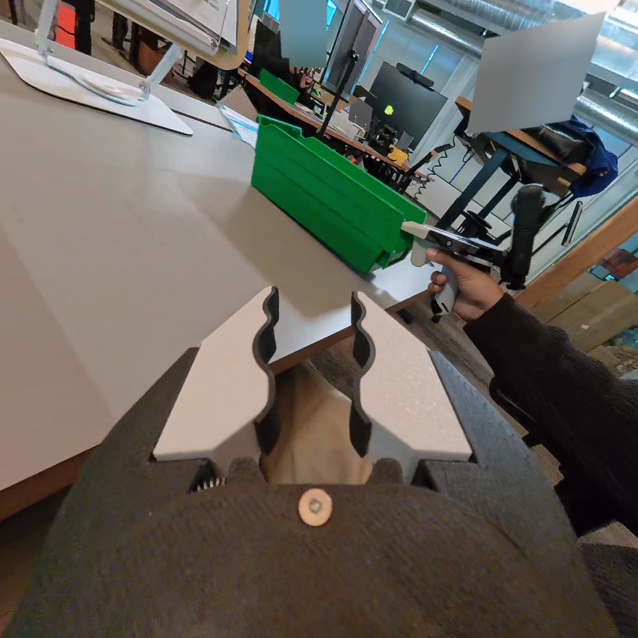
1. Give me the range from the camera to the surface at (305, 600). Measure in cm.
~4.0 cm
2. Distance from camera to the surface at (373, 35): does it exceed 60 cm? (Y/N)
Y
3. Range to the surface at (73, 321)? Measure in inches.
~6.9 in
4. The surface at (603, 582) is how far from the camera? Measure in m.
~0.198 m
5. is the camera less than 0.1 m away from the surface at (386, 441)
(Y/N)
Y
